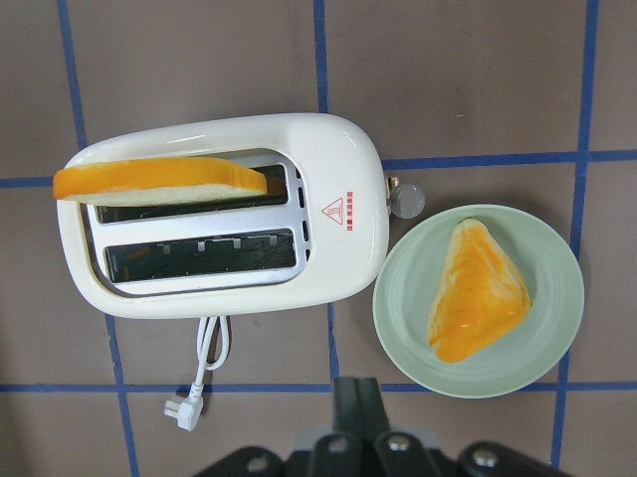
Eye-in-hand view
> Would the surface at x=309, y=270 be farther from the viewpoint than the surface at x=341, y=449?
yep
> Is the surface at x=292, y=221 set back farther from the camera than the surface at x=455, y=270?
nope
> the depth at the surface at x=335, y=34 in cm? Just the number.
41.6
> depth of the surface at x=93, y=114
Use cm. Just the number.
45.2
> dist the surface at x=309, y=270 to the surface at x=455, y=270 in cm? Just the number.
17.8
